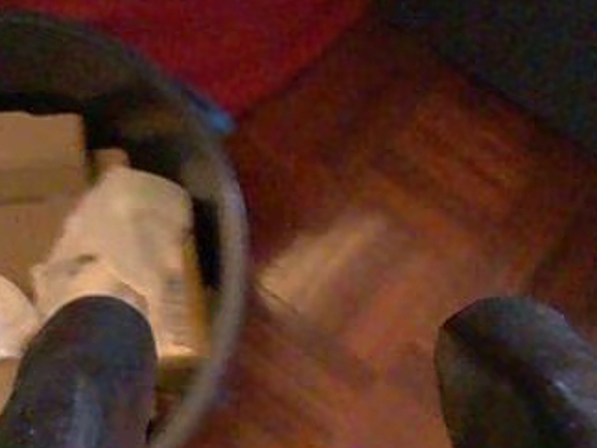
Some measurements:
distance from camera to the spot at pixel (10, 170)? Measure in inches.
19.7in
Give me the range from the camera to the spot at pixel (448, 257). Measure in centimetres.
68.0cm
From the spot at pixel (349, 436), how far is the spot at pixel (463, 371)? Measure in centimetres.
56.2cm
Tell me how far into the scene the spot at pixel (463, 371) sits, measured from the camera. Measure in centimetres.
9.6cm
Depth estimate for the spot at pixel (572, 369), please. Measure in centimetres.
7.9cm
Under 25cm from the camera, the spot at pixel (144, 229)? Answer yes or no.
no
